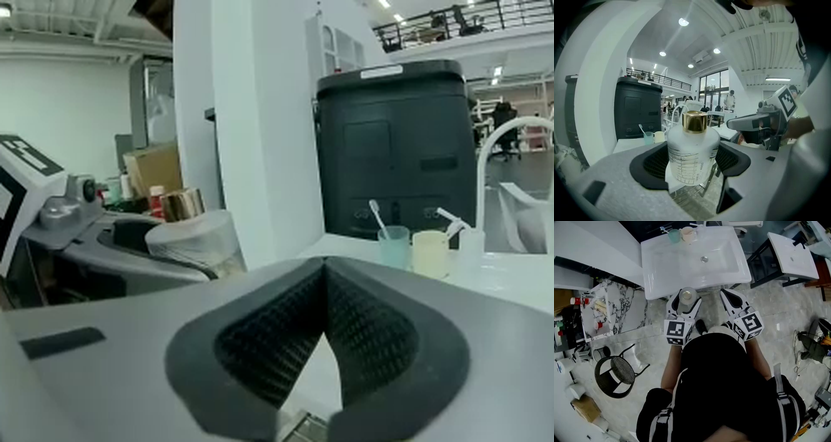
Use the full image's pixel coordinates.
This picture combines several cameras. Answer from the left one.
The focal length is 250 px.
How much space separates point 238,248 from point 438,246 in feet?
1.57

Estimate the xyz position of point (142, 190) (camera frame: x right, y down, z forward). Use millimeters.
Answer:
(-825, -148, 1515)

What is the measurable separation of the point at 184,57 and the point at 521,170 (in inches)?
173.86

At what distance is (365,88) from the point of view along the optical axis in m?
0.67

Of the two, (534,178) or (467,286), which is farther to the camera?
(534,178)

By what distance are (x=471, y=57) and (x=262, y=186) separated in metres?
5.78

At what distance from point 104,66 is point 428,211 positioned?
14.857 feet

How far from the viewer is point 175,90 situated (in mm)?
1384

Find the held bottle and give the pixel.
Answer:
(190,238)

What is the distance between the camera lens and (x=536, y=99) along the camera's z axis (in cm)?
305.1

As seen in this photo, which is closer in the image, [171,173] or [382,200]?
[382,200]

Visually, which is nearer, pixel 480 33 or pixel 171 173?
pixel 171 173

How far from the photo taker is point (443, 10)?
10.860 feet

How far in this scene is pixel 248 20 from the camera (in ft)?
1.73

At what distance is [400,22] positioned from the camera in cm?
404.2

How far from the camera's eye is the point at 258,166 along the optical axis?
2.149 feet

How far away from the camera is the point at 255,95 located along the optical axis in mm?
588

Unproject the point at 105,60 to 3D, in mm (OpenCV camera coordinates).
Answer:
(-2767, -2162, 3070)
